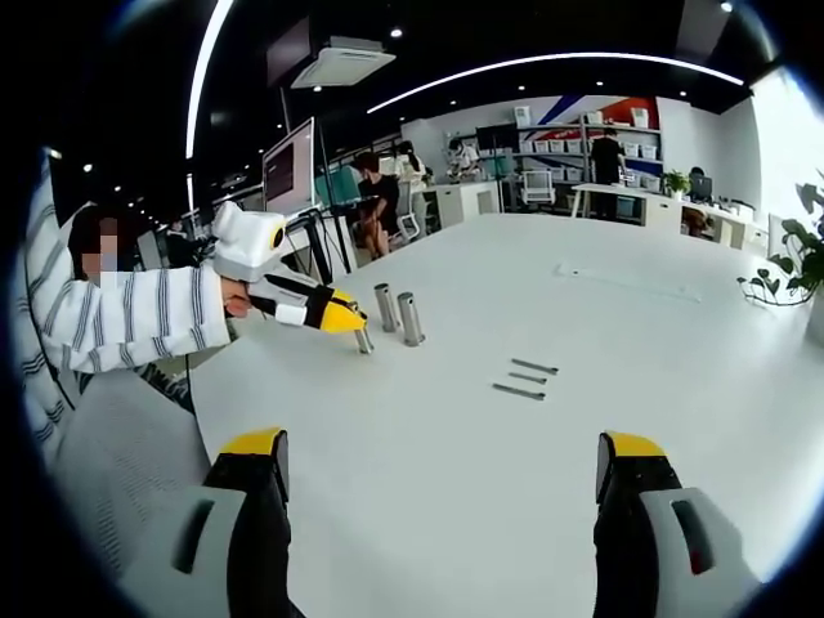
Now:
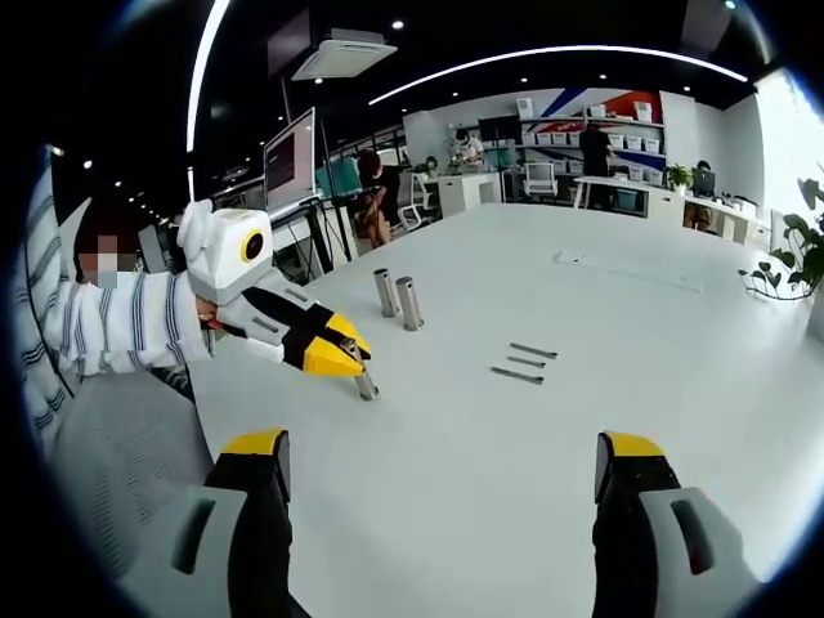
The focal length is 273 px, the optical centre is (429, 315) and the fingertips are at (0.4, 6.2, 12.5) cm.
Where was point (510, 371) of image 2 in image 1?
[511, 388]
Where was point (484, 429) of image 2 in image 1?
[486, 445]
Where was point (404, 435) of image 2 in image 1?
[406, 449]
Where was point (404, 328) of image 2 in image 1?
[405, 344]
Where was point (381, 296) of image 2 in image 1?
[382, 311]
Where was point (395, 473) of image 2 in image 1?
[397, 484]
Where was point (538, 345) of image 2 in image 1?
[539, 361]
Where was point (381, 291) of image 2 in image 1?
[382, 305]
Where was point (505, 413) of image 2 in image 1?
[506, 430]
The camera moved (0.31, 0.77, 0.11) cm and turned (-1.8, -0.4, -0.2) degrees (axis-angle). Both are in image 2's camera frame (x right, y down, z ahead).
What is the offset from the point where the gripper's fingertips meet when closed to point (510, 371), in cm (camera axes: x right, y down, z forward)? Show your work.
In image 1: (511, 388)
Lens distortion: small
With the camera's turn undone = (511, 388) rotated by (1.8, 0.4, 0.2) degrees = (512, 379)
Disparity in y = 379 − 371 = 8 px, too small to triangulate
Depth ≈ 24.9 cm
Right of the camera ≈ 7.7 cm
Down from the camera ≈ 5.4 cm
Offset = (right, down, depth) − fingertips = (7.7, 5.4, 24.9) − (0.4, 6.2, 12.5) = (7.3, -0.8, 12.4) cm
Between the fingers? no
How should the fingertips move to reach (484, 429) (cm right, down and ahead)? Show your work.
In image 1: (486, 445)
Lens distortion: small
With the camera's turn undone = (486, 445) rotated by (1.8, 0.4, 0.2) degrees = (487, 435)
Disparity in y = 435 − 429 = 6 px, too small to triangulate
Depth ≈ 20.0 cm
Right of the camera ≈ 4.4 cm
Down from the camera ≈ 9.1 cm
Offset = (right, down, depth) − fingertips = (4.4, 9.1, 20.0) − (0.4, 6.2, 12.5) = (4.0, 2.9, 7.5) cm
Between the fingers? no
